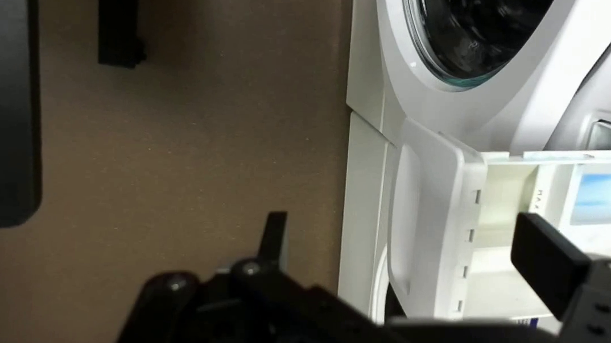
> How far does the camera sit from pixel (105, 67)? Measure in centimetres. Round it. Digits only.
91
> How far does the camera sit from pixel (133, 246)? Measure in centimetres. Round it. Digits only.
105
> How far does the camera sit from pixel (33, 330)? Measure in centimetres. Round it. Digits only.
109
> How far does the camera sit from pixel (469, 4)? Measure in centimetres. Round it. Digits only.
63
> How far does the camera sit from pixel (304, 325)? Measure in centimetres. Round it. Digits only.
9
